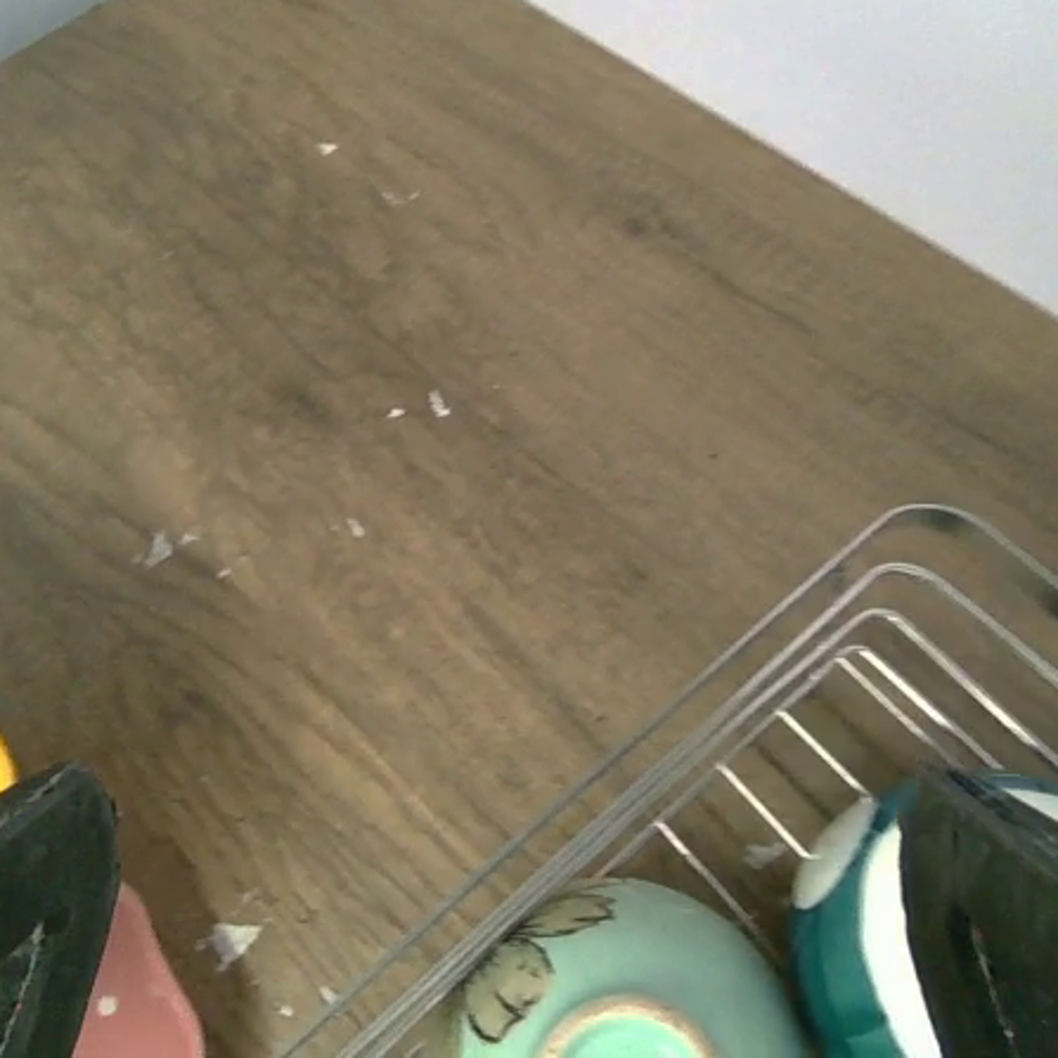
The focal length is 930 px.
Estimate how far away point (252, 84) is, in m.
0.542
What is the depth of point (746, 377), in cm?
42.8
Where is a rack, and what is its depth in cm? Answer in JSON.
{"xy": [933, 642], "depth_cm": 36.6}
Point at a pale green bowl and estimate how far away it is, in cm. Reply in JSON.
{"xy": [623, 969], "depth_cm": 25.2}
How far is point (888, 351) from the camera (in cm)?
43.1
